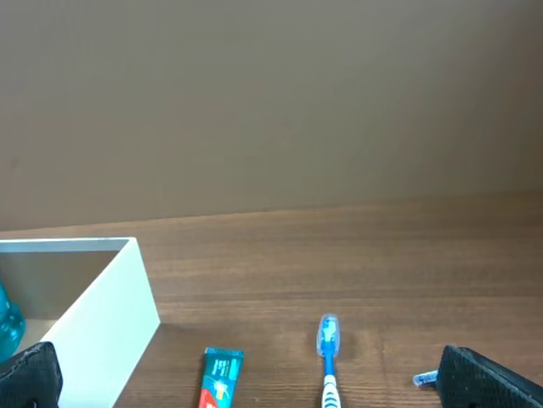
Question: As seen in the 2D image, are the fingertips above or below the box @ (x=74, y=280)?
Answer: below

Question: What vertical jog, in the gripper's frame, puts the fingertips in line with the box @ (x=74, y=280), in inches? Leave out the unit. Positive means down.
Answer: 5.7

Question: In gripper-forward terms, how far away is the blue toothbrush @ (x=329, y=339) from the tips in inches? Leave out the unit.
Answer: 7.4

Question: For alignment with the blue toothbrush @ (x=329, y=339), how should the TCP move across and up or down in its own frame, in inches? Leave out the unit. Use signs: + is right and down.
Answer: [2.3, 6.3]

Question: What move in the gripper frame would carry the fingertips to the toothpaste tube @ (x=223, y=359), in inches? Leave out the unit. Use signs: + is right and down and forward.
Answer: [-1.3, 7.0, 7.2]

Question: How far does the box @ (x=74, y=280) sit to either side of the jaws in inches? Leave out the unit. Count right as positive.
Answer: -7.2

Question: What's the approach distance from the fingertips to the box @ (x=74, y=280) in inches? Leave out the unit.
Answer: 10.0

